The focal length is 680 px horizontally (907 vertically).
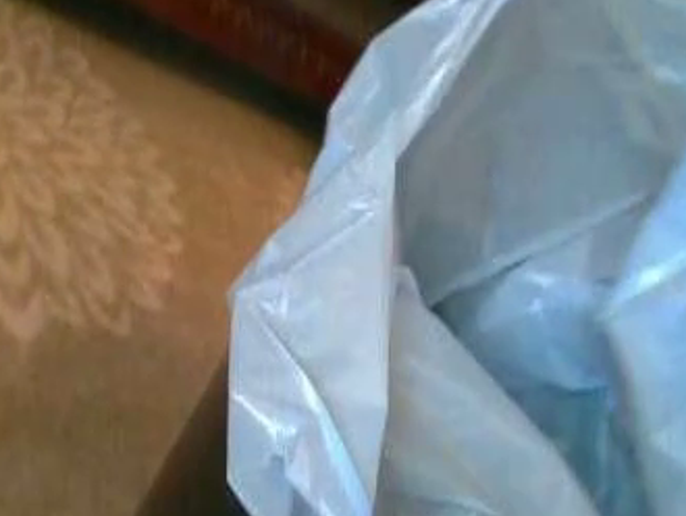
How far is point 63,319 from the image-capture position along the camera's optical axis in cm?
54.2

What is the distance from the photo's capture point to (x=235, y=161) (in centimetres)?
92.5

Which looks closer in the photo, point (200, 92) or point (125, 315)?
point (125, 315)

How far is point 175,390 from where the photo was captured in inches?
23.12

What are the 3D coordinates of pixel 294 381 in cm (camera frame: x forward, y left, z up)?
(20.0, 1.5, -2.8)

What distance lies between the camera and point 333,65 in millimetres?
1032

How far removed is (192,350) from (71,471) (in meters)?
0.185

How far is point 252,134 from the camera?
1.008 m

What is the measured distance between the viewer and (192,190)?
2.642 feet

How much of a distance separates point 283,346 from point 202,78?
849 millimetres

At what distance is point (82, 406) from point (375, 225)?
0.372 meters

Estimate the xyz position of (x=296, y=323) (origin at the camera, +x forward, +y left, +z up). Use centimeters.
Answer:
(20.6, 1.5, -1.5)

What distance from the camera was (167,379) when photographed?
58.6 centimetres

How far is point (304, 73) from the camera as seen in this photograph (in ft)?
3.297

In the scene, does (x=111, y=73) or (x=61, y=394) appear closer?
(x=61, y=394)

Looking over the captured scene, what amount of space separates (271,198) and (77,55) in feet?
0.930

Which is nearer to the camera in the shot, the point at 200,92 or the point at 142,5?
the point at 142,5

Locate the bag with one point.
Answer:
[553,306]
